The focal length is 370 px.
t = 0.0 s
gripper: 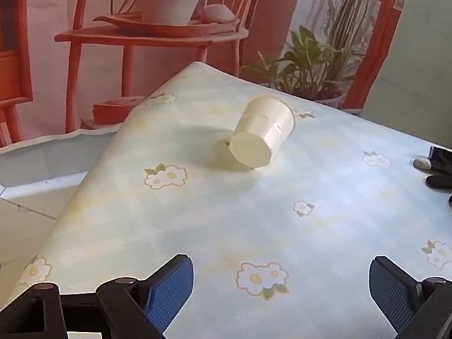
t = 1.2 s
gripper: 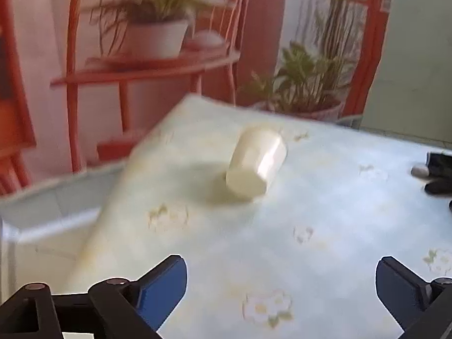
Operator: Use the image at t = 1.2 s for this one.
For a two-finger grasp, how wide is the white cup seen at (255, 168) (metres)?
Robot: About 0.053 metres.
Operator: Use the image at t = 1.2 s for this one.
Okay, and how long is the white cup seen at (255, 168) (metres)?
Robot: It's 0.089 metres long.
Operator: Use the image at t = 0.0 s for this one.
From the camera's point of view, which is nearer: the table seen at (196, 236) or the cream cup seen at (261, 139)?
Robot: The nearer one is the table.
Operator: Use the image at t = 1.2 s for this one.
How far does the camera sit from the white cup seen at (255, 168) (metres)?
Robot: It's roughly 0.395 metres from the lens.
